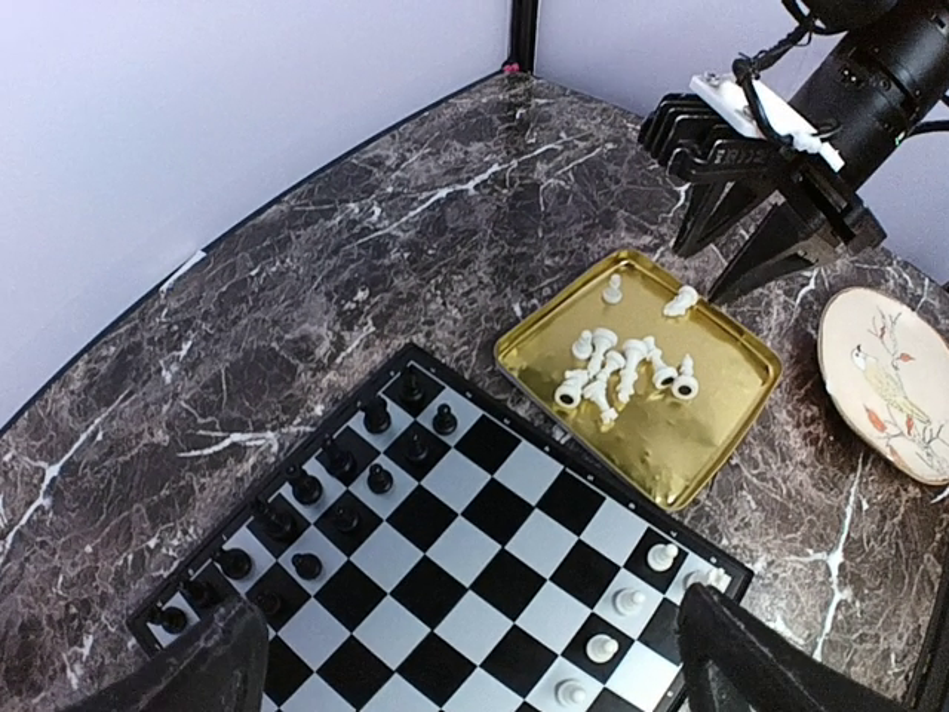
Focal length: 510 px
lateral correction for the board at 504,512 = right
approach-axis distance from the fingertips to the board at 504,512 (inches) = 6.6
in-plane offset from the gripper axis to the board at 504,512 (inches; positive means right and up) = (0.9, -4.5)
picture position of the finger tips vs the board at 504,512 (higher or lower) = lower
